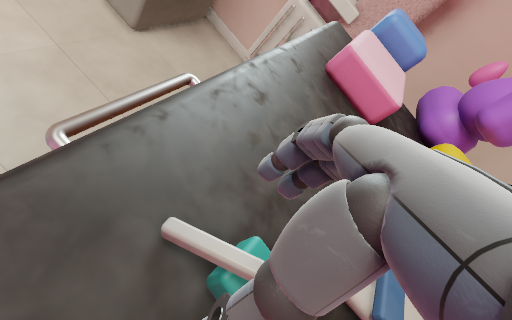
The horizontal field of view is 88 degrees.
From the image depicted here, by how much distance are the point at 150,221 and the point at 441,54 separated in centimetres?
175.7

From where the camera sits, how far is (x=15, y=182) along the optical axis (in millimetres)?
159

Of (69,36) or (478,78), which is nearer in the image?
(478,78)

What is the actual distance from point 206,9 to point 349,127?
2.035 metres

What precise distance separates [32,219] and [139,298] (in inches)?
3.11

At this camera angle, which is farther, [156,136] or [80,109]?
[80,109]

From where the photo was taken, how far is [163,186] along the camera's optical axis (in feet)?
0.702

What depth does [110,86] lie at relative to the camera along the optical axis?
1202 mm

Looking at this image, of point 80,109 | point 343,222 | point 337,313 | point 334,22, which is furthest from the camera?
point 80,109

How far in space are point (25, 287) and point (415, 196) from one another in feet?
0.614

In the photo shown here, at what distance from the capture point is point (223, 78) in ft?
1.081

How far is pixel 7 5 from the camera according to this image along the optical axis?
108.2cm

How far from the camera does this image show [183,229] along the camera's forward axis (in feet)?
0.617

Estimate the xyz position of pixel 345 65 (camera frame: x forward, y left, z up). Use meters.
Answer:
(0.504, -0.170, 0.180)

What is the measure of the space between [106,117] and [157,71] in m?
1.173

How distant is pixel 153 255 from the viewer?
18.6 centimetres

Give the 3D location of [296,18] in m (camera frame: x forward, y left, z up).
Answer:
(1.516, -0.232, 0.809)

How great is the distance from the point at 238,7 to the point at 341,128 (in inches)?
78.21

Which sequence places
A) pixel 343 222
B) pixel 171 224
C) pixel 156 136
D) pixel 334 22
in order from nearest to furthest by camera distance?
1. pixel 343 222
2. pixel 171 224
3. pixel 156 136
4. pixel 334 22

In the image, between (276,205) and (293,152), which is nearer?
(293,152)

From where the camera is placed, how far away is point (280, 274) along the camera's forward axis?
0.078 meters

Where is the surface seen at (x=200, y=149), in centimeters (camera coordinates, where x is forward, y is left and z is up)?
(25.4, 5.3, 1.0)

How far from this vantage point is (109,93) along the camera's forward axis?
118.3cm
